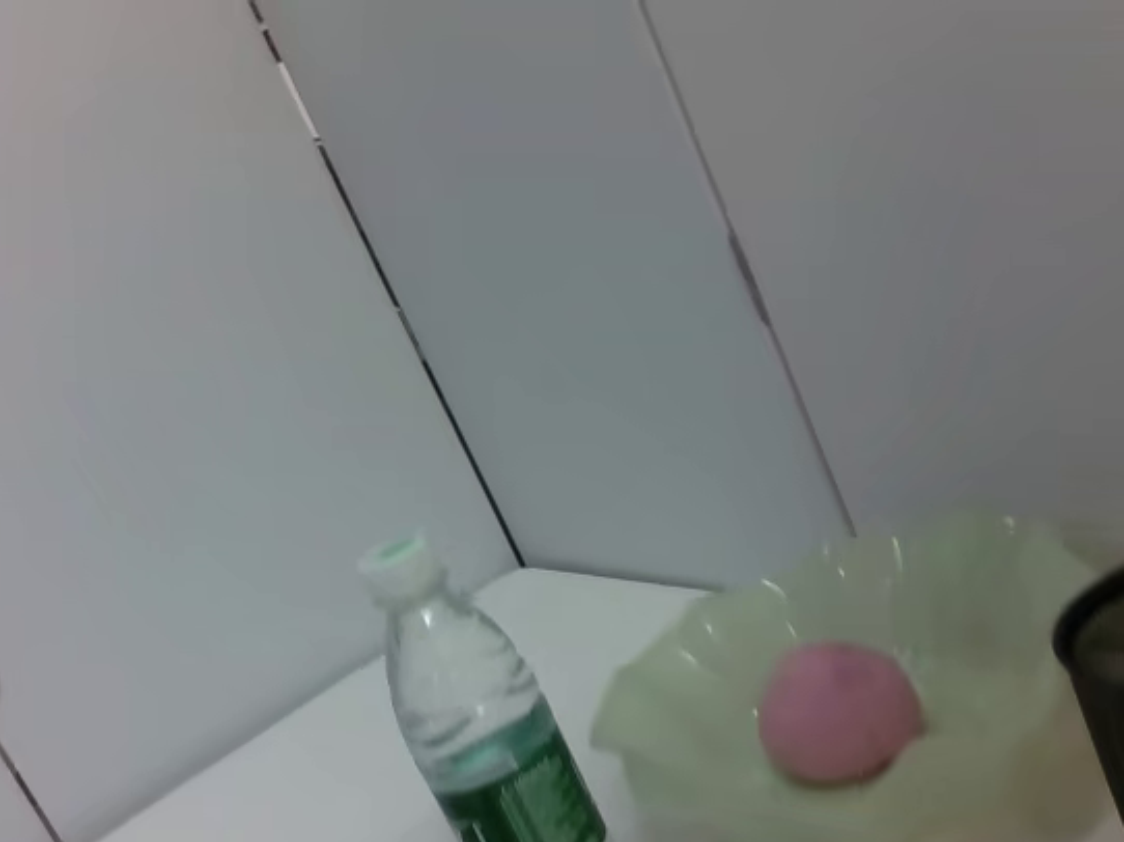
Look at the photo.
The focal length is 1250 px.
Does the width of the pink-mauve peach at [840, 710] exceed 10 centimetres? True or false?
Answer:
False
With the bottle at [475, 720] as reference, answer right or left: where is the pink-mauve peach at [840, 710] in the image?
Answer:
Right
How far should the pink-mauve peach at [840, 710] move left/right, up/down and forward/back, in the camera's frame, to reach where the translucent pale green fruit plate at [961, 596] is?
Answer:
Right: 6.7 centimetres, up: 4.3 centimetres, forward: 4.8 centimetres
